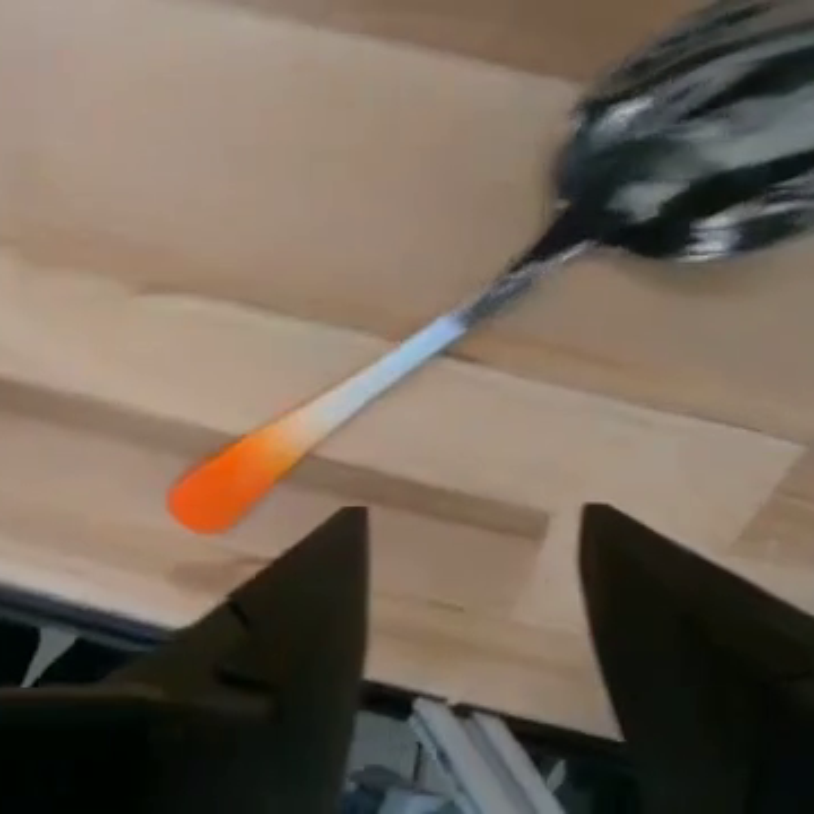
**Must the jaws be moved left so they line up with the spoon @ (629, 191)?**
No.

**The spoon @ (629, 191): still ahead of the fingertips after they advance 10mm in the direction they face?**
Yes.

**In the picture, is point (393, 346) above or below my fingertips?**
Above.

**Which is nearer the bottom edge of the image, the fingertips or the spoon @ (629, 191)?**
The fingertips.

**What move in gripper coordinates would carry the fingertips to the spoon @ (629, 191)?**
Right by 24mm; up by 47mm; forward by 25mm.

